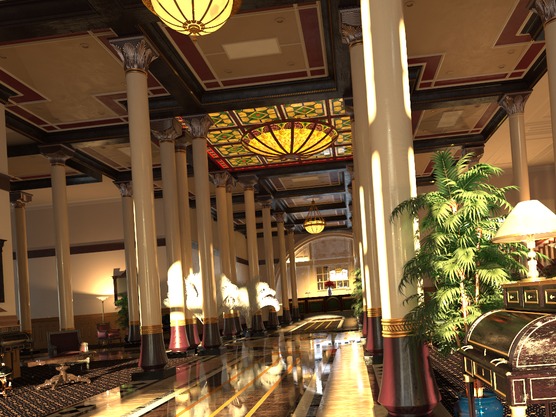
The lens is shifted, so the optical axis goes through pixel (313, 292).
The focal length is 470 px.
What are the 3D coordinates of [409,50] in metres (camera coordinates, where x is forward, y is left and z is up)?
(9.90, -1.90, 5.08)

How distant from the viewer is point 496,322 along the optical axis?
2.44m

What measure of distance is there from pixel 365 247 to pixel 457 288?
4651mm

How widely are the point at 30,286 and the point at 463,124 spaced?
18819 millimetres

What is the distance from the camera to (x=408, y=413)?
3.71 meters

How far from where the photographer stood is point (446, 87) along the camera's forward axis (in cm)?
1182

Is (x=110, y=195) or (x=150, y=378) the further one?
(x=110, y=195)

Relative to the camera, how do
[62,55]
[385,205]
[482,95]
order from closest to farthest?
1. [385,205]
2. [62,55]
3. [482,95]

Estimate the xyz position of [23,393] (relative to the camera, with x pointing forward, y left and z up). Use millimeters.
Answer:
(7608, 4676, -1633)

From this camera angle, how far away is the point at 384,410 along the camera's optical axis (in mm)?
3982

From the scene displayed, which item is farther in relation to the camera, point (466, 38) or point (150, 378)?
point (466, 38)

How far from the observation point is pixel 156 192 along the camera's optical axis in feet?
64.1

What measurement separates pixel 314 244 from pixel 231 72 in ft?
76.1

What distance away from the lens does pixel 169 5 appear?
5.31m

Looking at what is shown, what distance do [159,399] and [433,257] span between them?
4.19 m

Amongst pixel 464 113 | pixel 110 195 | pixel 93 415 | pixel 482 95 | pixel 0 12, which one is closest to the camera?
pixel 93 415

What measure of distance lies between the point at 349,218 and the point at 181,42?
65.3 feet

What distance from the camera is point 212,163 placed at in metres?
16.3

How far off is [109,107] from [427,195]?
34.9 feet

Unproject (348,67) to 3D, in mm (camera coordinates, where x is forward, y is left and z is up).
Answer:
(9801, -622, 4671)

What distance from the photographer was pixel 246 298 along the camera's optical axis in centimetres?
1674

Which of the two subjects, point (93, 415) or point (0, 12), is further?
point (0, 12)

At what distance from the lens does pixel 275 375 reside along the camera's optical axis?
24.2 ft
